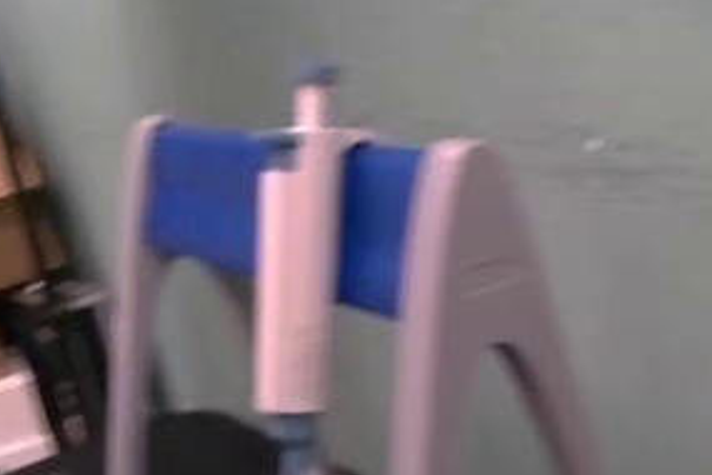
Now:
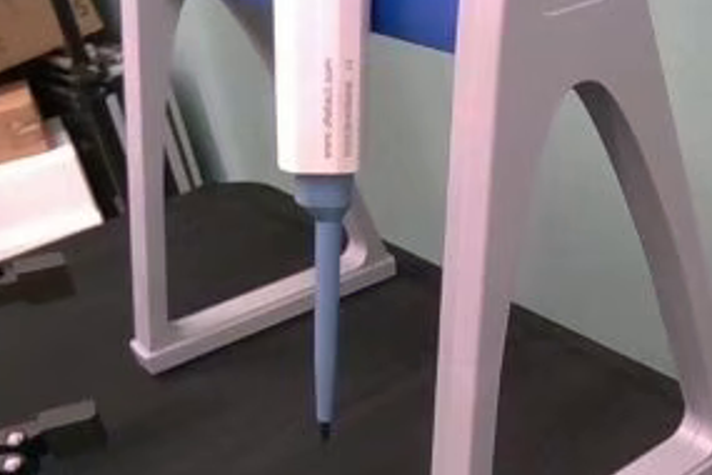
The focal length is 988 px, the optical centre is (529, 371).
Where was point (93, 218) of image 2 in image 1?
[47, 443]
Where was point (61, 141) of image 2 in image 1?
[13, 370]
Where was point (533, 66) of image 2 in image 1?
[461, 333]
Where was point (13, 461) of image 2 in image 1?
out of view
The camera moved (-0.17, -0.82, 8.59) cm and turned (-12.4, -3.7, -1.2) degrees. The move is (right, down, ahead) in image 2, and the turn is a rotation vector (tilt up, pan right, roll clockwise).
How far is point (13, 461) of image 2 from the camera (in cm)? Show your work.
In image 1: out of view, so can't triangulate
Depth by eye ≈ 32.0 cm
